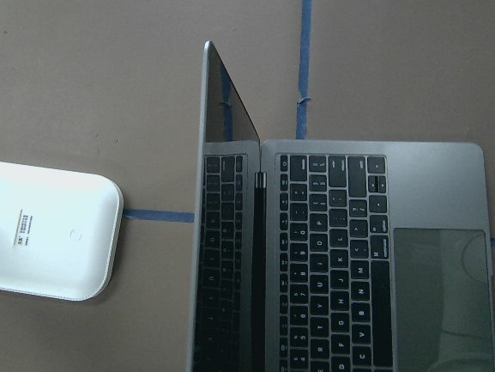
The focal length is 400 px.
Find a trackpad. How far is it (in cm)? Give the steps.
Position in the image: (440, 270)
Endpoints: (396, 306), (489, 303)
Size in the image = sqrt((489 - 396)**2 + (306 - 303)**2) = 93 px
Real size ~ 8.4 cm
Distance from the camera = focal length * real size / size in the image = 400 * 8.4 / 93 = 36.1 cm
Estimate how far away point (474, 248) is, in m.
0.37
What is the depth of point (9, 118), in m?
0.42
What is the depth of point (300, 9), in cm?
42.7
